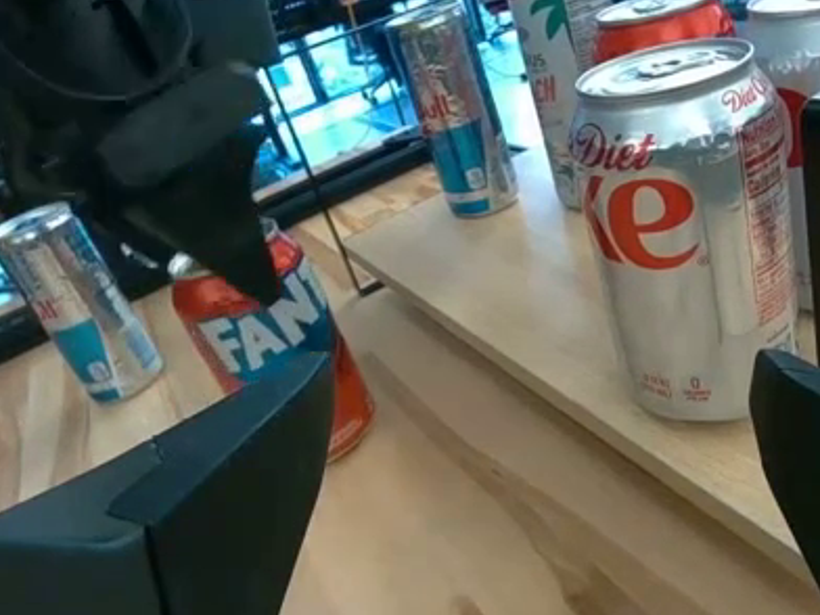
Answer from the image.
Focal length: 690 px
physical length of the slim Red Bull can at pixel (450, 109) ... 5.5 in
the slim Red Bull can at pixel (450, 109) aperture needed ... 1.7 in
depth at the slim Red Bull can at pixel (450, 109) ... 17.4 in
